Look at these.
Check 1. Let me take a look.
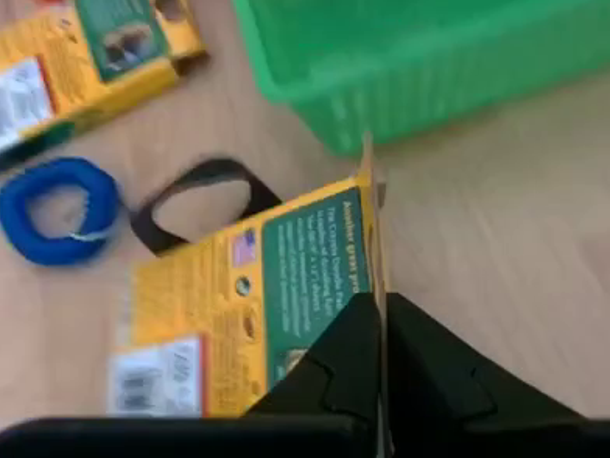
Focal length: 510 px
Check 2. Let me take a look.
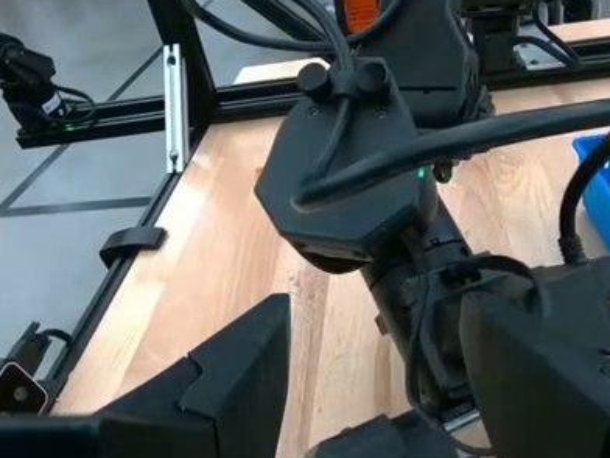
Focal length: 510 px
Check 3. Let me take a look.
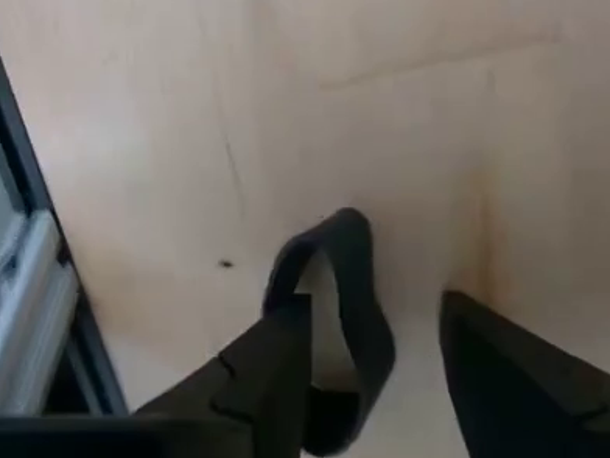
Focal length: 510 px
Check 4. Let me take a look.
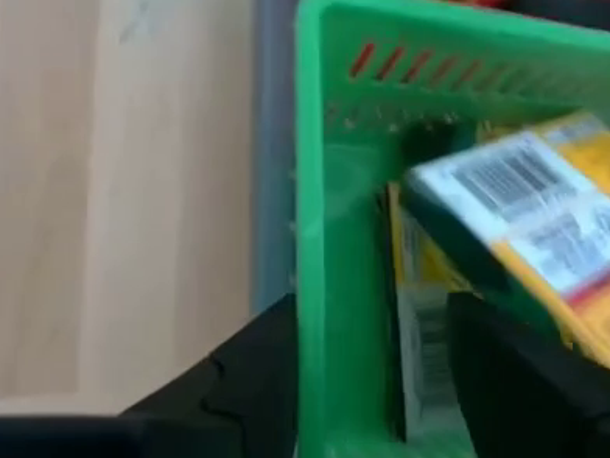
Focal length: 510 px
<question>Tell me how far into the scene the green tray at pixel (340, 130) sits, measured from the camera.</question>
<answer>About 17.1 cm</answer>
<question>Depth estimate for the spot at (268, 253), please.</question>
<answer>About 15.2 cm</answer>
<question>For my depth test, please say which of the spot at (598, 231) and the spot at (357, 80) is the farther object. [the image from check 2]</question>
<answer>The spot at (598, 231)</answer>
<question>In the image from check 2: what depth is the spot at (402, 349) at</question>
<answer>About 24.4 cm</answer>
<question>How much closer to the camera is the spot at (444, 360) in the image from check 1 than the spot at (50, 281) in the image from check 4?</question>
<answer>18.7 cm</answer>
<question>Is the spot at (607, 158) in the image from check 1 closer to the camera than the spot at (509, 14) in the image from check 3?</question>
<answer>No</answer>
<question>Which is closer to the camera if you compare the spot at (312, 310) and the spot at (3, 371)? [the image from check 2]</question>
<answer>The spot at (3, 371)</answer>
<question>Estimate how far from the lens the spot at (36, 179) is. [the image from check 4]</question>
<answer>About 26.6 cm</answer>
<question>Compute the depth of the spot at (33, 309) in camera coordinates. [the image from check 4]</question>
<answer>About 25.6 cm</answer>
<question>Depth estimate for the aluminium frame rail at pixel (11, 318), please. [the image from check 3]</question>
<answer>About 14.9 cm</answer>
